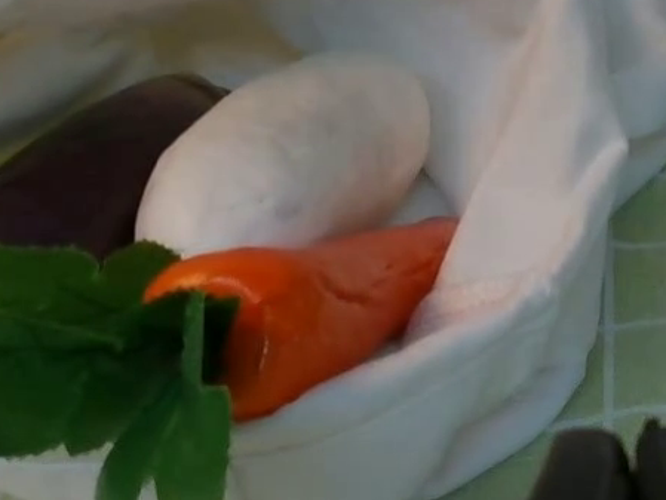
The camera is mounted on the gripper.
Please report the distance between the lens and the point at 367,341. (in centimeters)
31.9 cm
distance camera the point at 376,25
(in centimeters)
42.0 cm
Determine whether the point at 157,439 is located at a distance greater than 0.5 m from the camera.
No
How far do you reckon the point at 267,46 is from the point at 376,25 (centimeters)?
3.9 cm
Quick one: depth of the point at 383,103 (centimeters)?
40.1 cm
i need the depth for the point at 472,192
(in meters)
0.401 m
